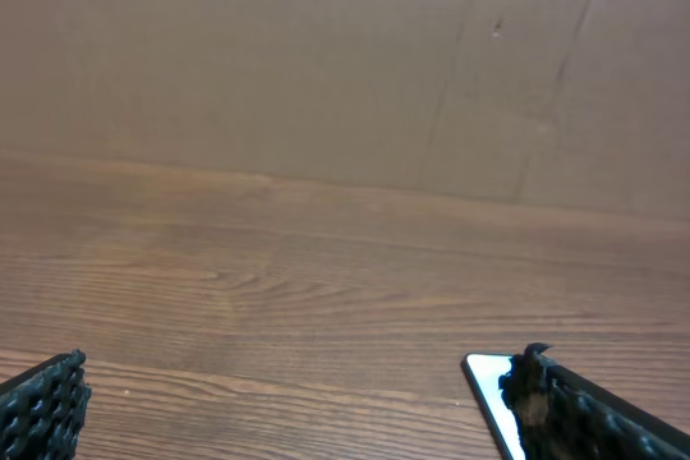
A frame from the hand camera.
left or right for the phone at column 483, row 366

right

distance camera the phone at column 483, row 366
Give it in mm. No need to be exact. Number only.

319

